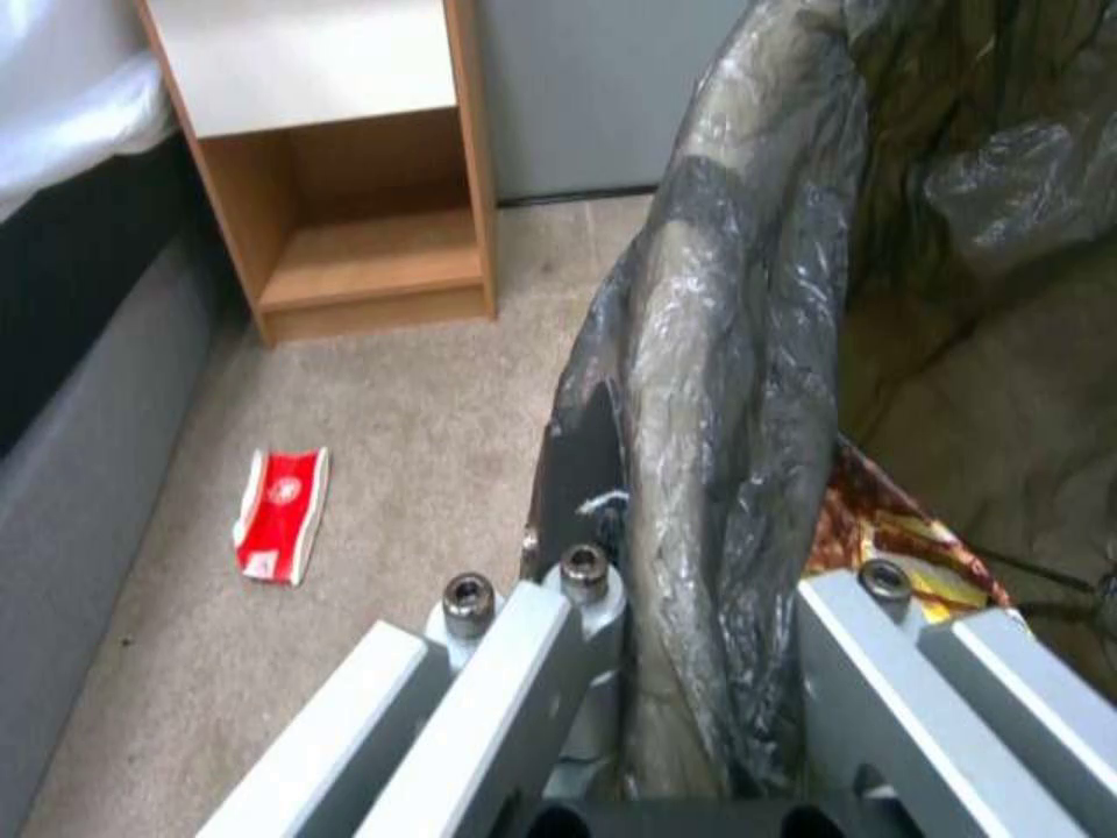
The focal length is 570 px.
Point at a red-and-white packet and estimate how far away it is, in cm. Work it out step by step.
Location: (284, 492)
Edge pixels: (242, 500), (319, 521)
Apparent size = √((319 - 242)² + (521 - 500)²) = 80 px
Actual size ≈ 10.5 cm
Depth = focal length · actual size / apparent size = 570 · 10.5 / 80 = 74.8 cm
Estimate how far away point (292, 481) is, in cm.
75.2
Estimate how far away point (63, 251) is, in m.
0.617
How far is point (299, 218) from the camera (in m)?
1.076
